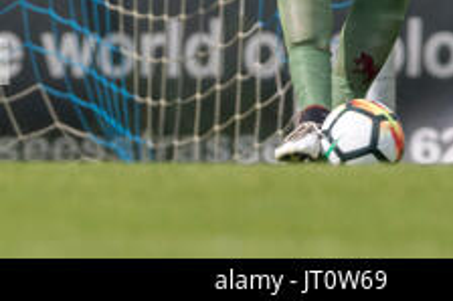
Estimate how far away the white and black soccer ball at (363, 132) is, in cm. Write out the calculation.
Edge pixels: (321, 132), (403, 132)
Real size ≈ 19.2 cm
Size in the image = 403 - 321 = 82 px
Focal length ≈ 3930 px
Distance = focal length · real size / size in the image = 3930 · 19.2 / 82 = 920.2 cm
